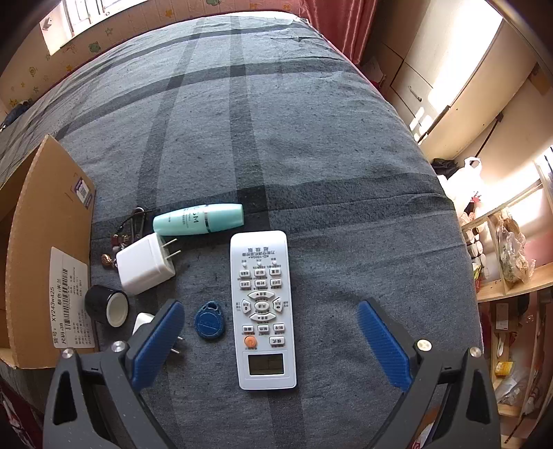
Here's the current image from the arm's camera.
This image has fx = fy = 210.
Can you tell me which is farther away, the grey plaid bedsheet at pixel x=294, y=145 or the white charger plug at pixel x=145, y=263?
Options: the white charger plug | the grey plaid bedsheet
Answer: the grey plaid bedsheet
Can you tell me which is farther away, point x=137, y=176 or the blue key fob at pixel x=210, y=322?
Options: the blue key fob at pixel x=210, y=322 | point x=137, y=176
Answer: point x=137, y=176
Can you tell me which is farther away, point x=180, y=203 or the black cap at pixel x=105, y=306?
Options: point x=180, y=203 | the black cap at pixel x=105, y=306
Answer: point x=180, y=203
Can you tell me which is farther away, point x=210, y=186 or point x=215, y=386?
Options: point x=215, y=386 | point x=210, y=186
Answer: point x=210, y=186
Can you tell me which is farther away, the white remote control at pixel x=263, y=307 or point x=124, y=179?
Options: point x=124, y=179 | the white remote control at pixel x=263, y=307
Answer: point x=124, y=179
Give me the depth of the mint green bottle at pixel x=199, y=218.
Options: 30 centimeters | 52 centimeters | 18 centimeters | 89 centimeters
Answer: 18 centimeters
